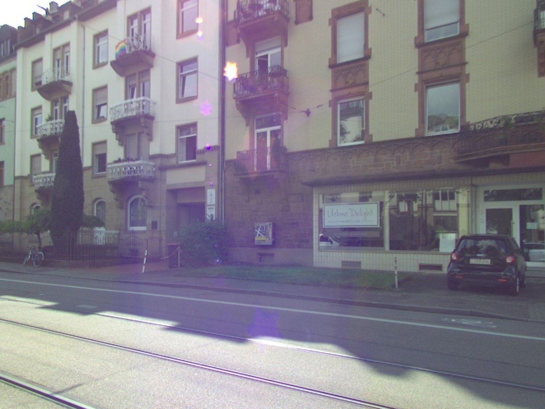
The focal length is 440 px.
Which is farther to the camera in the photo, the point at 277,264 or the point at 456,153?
the point at 277,264

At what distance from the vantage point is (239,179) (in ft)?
67.3

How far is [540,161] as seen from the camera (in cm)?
1512

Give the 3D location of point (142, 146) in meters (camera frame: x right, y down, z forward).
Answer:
(-7.56, -3.27, 24.86)

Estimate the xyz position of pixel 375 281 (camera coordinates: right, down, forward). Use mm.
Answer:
(2928, 2182, 13185)

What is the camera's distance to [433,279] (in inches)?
609

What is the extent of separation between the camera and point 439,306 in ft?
35.2

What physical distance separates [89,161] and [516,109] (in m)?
23.1

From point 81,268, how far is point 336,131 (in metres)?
12.7

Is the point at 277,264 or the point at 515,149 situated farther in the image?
the point at 277,264

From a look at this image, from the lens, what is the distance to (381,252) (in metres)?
18.1

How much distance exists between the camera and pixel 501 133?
53.9ft

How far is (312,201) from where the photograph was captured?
64.6 feet

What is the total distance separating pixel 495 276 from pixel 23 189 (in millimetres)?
31180

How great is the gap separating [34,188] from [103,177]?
584cm

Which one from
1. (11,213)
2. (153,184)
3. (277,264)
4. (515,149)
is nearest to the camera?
(515,149)

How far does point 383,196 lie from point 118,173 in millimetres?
14023

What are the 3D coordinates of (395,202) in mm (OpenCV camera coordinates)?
(5620, -95, 21508)

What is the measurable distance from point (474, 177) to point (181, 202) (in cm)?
1424

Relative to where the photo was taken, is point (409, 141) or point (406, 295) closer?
point (406, 295)

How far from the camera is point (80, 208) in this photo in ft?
67.3

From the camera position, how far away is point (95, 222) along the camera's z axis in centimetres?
2237

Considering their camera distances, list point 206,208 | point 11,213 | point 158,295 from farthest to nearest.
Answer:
point 11,213 > point 206,208 > point 158,295
